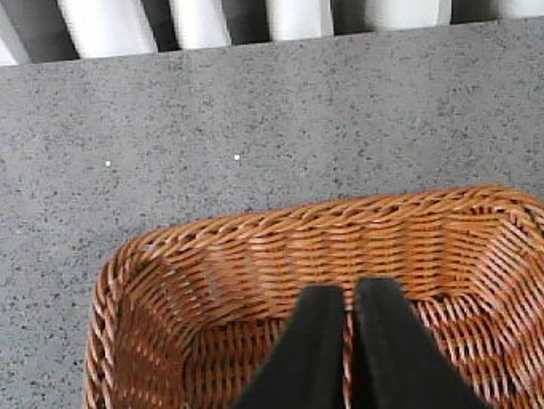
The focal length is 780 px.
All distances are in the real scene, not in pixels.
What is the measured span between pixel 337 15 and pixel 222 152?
168 millimetres

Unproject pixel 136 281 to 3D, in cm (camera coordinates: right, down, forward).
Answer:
(-6.9, 3.9, 42.4)

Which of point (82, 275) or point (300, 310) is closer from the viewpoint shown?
point (300, 310)

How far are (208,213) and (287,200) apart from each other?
52 millimetres

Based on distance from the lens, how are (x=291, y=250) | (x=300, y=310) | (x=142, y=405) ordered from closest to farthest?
(x=300, y=310) < (x=142, y=405) < (x=291, y=250)

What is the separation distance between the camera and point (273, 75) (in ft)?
1.93

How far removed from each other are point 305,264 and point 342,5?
0.27 meters

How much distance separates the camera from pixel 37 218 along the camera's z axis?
528 millimetres

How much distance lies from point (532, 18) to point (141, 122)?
31.4cm

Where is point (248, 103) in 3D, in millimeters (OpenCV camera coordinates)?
(-18, -74, 573)

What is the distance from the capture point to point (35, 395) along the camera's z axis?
0.46 metres

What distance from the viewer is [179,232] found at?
1.402 feet

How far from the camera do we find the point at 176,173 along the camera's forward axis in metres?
0.54

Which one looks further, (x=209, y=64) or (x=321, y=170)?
(x=209, y=64)

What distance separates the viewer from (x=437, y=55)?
0.58 meters

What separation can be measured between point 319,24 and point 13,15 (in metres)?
0.23

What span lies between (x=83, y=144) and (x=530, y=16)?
1.167 ft

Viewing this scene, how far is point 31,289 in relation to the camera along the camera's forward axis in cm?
49.8

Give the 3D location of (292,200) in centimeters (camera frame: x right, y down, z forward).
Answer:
(1.4, -0.3, 51.7)

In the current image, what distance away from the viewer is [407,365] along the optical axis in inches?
3.38

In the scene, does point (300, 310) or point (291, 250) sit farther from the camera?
point (291, 250)

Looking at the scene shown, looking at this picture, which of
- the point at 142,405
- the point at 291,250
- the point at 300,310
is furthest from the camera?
the point at 291,250

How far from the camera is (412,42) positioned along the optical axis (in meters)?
0.59
